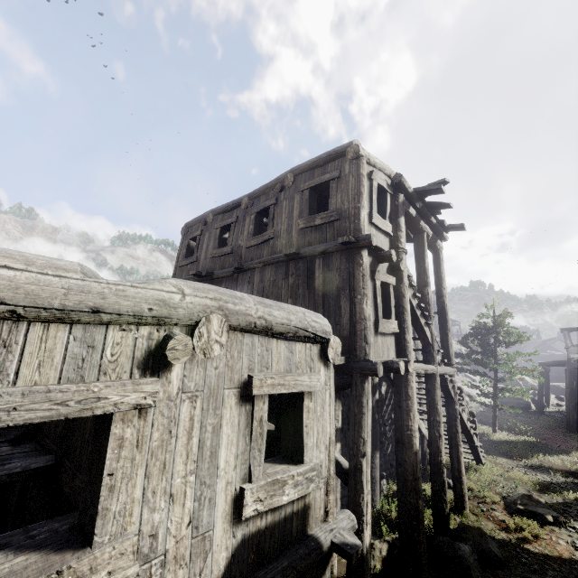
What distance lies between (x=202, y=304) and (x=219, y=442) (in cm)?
139

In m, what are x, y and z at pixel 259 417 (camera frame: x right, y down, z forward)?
(-0.33, 1.46, 3.27)

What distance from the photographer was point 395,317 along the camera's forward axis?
805cm

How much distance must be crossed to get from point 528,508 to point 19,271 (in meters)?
15.2

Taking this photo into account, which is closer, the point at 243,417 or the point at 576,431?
the point at 243,417

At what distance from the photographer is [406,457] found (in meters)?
7.04

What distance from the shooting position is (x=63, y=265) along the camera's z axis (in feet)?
7.11

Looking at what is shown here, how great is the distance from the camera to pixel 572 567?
25.7 feet

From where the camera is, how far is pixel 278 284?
327 inches

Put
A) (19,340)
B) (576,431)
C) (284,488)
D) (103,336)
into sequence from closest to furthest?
(19,340), (103,336), (284,488), (576,431)

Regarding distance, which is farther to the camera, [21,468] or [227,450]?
[21,468]

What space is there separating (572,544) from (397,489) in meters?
6.76

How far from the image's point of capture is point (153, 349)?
2537 millimetres

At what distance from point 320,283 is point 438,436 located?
617cm

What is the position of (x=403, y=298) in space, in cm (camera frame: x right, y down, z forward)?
(319, 26, 807)

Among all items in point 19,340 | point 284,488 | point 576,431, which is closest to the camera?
point 19,340

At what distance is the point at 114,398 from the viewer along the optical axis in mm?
2191

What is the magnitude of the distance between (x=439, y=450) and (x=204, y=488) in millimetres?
8524

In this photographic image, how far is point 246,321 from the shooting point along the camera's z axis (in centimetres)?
327

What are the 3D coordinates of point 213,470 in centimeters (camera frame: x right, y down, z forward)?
(-73, 176, 281)

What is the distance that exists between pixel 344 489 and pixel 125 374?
8565mm

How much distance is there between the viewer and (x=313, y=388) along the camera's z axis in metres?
3.98
